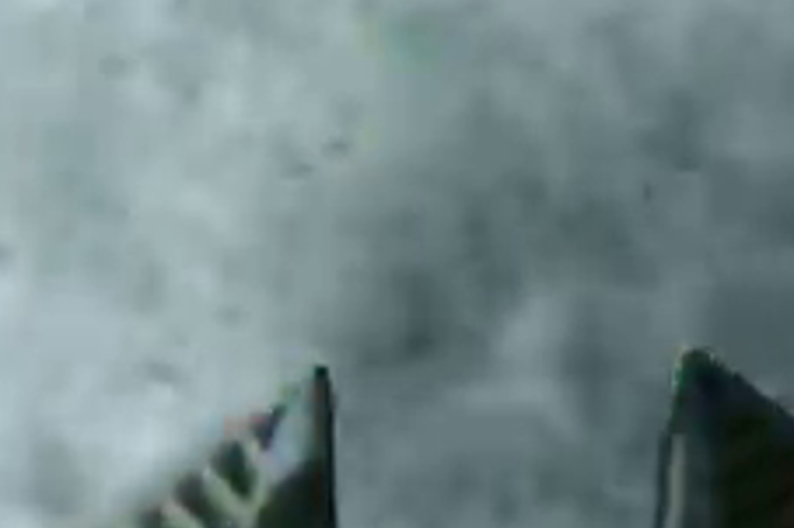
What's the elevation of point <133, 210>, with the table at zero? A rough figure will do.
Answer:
0 cm
